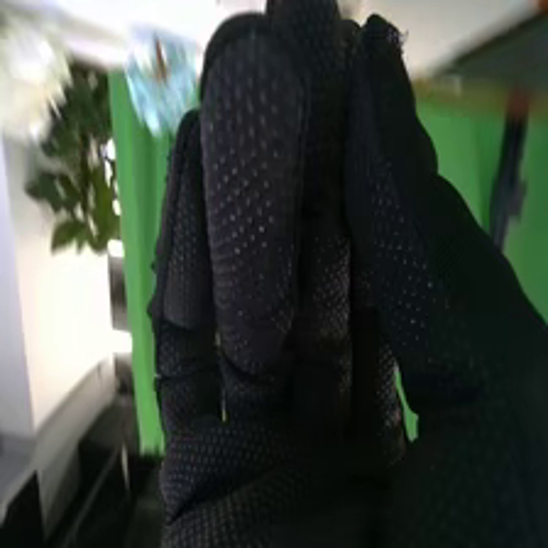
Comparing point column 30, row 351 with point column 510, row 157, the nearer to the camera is point column 510, row 157.
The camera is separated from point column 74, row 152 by 2.56 metres.
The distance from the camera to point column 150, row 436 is 1.45 metres.
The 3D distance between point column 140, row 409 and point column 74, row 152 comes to 1.93 metres.
